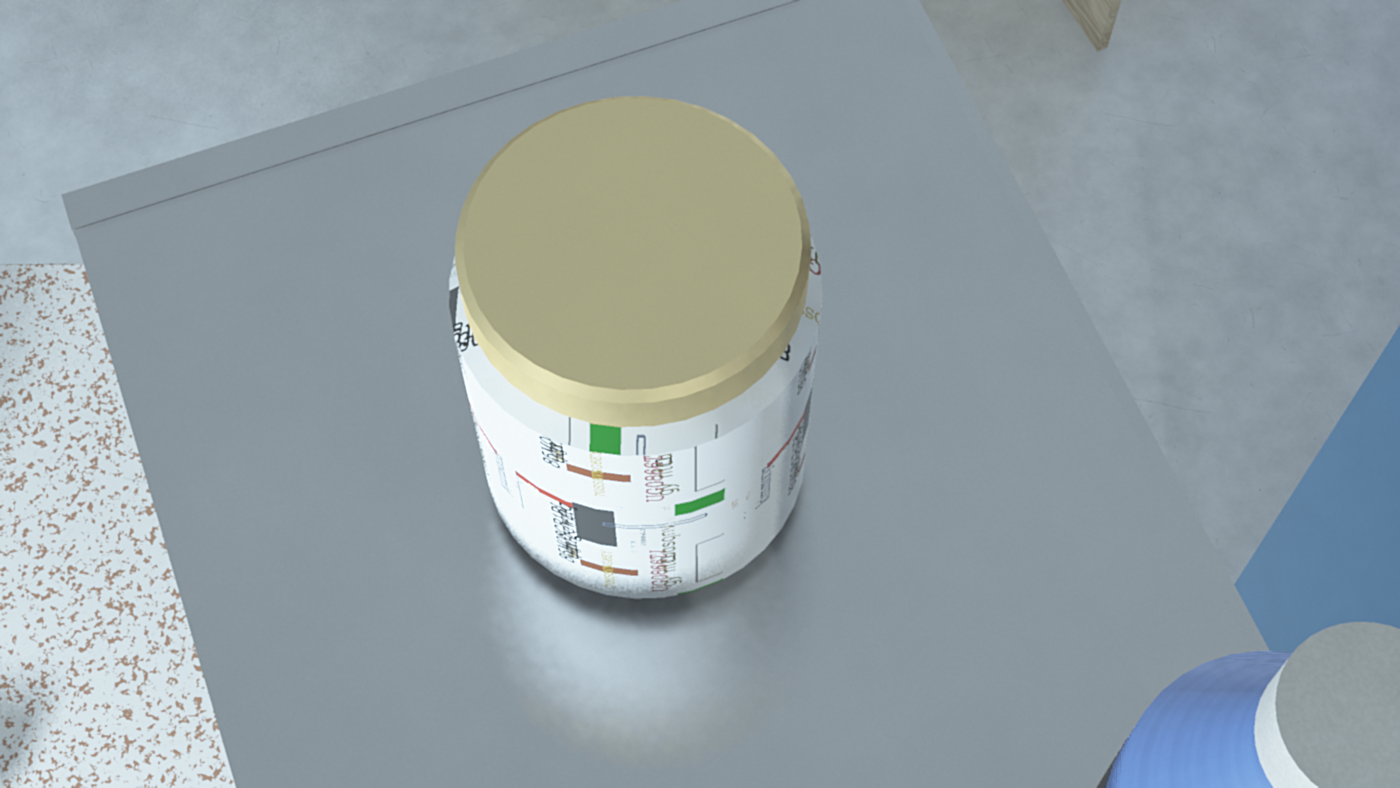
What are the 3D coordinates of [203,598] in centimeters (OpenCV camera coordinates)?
(-12.2, 5.0, 50.1)

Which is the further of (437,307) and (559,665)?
(437,307)

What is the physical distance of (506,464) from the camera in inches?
17.94

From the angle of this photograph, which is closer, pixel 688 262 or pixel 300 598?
pixel 688 262

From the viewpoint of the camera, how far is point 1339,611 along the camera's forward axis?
1.581m

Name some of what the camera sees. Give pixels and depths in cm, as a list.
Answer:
- jar (638,342): 41.0 cm

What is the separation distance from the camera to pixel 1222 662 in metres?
0.362

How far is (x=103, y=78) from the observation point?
2415 mm

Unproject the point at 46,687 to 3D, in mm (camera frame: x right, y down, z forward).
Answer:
(-388, 174, 1212)

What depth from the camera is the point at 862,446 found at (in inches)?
20.43

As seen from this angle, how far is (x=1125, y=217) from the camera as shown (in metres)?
2.326

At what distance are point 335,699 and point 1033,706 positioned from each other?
0.167m

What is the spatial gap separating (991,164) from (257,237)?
0.199 metres

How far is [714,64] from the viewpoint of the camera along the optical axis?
1.876 feet

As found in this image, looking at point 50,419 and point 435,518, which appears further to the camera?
point 50,419

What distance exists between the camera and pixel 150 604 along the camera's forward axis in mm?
1235

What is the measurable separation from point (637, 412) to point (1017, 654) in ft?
0.447

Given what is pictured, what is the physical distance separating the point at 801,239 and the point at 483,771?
0.153 metres
